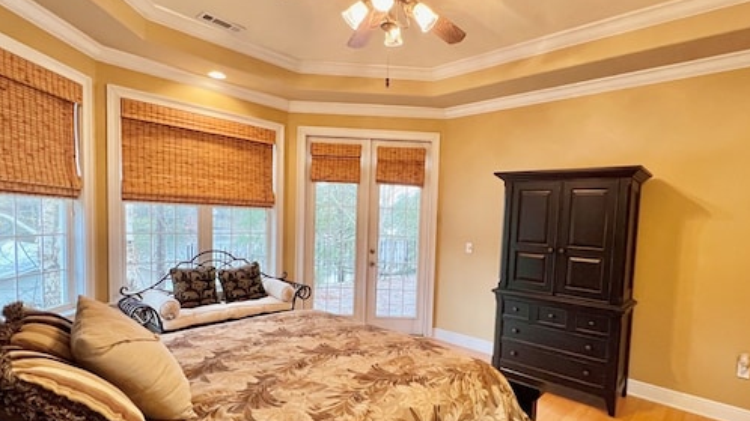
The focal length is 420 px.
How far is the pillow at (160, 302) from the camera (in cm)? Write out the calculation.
Opposite edges: (146, 290), (177, 318)
Real size ≈ 31.7 cm
Size in pixels = √((177 − 146)² + (318 − 290)²) = 42 px
Depth = focal length × real size ÷ size in pixels = 420 × 31.7 ÷ 42 = 317.0 cm
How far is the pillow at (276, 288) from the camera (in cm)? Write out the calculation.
Opposite edges: (262, 282), (295, 296)
Real size ≈ 33.3 cm
Size in pixels = √((295 − 262)² + (296 − 282)²) = 36 px
Depth = focal length × real size ÷ size in pixels = 420 × 33.3 ÷ 36 = 388.5 cm
